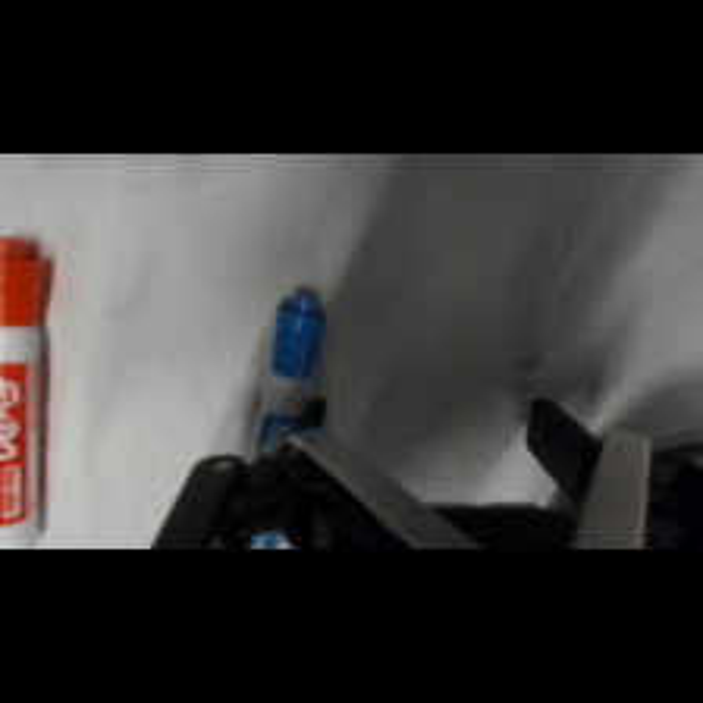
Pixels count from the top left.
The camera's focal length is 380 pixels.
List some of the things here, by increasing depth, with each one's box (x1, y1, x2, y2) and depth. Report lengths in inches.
red marker: [0, 239, 47, 549], 5.0 in
blue marker: [251, 292, 326, 549], 5.5 in

